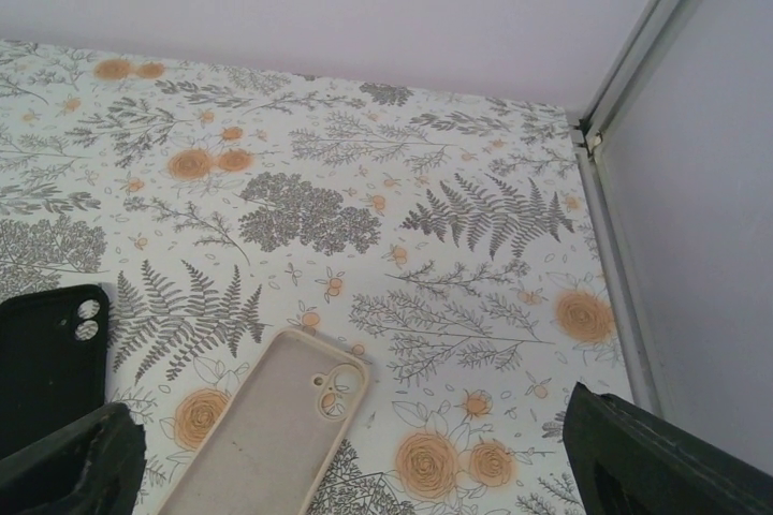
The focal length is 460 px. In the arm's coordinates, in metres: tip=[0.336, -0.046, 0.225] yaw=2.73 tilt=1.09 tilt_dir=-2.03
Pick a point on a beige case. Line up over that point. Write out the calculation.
Beige case: pixel (267, 429)
Where the gripper would land: below the picture
Offset right in the picture ~ -0.043 m
Offset up in the picture ~ 0.062 m
Picture right, in the arm's axes = (cos(yaw), sin(yaw)) = (cos(2.73), sin(2.73)) = (-0.916, 0.400)
Picture up, in the arm's axes = (-sin(yaw), cos(yaw)) = (-0.400, -0.916)
Move = offset right * picture right + offset up * picture up = -0.043 * (-0.916, 0.400) + 0.062 * (-0.400, -0.916) = (0.015, -0.074) m
Target = tip + move = (0.336, -0.046) + (0.015, -0.074) = (0.351, -0.120) m
Length of the move = sqrt(0.015**2 + (-0.074)**2) = 0.076 m
Lined up before moving (within 0.02 m)? 0.076 >= 0.02, so no
